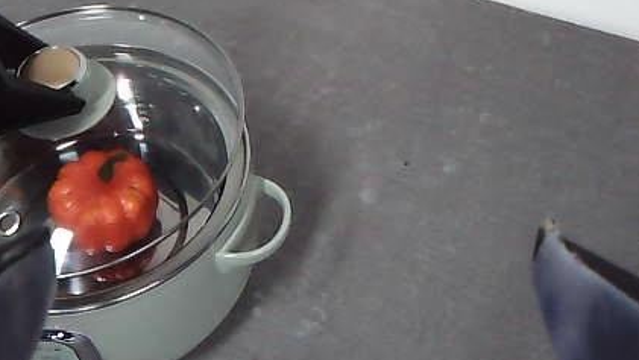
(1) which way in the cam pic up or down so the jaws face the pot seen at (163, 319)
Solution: Down.
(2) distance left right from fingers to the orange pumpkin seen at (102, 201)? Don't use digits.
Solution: Fourteen centimetres left.
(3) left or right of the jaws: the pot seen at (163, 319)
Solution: Left.
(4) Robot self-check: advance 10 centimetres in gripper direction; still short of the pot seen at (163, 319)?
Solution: Yep.
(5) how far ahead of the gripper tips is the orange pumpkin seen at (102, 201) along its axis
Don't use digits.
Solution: Thirty-three centimetres.
